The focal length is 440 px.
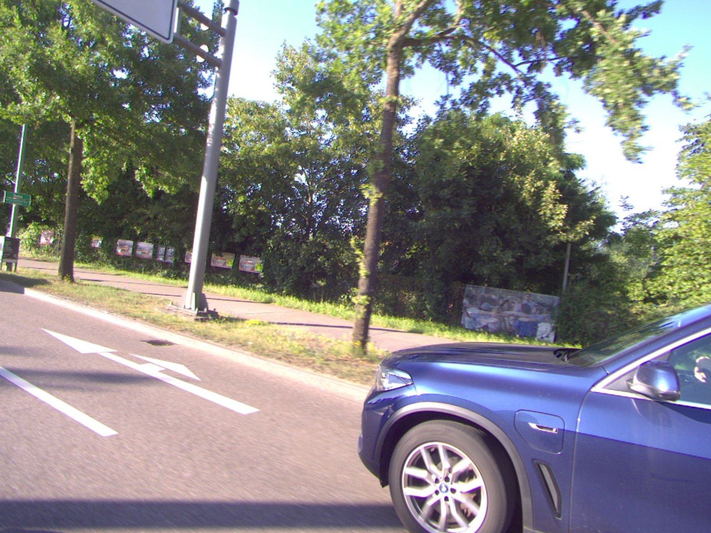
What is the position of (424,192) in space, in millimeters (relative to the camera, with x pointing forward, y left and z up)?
(15287, -2381, 2442)

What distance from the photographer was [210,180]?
10352 mm

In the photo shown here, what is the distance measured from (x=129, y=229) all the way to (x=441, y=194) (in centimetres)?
1843

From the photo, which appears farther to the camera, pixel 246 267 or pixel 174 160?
pixel 246 267

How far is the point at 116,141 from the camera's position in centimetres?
1512

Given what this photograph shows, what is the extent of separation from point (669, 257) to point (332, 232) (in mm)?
12944

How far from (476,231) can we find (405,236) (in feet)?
13.7

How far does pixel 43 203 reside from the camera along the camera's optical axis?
2730 centimetres

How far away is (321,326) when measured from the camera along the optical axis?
11.2 m

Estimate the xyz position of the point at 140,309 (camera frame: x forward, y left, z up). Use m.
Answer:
(10.25, 5.09, -0.99)

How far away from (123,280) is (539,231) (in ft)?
54.9

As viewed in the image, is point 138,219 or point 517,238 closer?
point 517,238

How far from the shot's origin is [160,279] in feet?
70.8

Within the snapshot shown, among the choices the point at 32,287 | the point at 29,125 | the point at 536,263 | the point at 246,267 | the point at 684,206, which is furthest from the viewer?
the point at 246,267

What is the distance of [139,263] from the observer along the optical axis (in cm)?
2407

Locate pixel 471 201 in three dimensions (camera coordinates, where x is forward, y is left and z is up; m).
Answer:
(14.81, -3.87, 2.07)

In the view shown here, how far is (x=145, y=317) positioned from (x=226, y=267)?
12.9 m

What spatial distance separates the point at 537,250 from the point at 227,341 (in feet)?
41.7

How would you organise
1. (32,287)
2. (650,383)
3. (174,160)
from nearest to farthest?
1. (650,383)
2. (32,287)
3. (174,160)

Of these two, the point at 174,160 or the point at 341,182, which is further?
the point at 341,182

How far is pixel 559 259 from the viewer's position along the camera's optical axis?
17.5 m

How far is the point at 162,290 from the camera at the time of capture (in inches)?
624

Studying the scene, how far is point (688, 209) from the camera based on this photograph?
16764mm
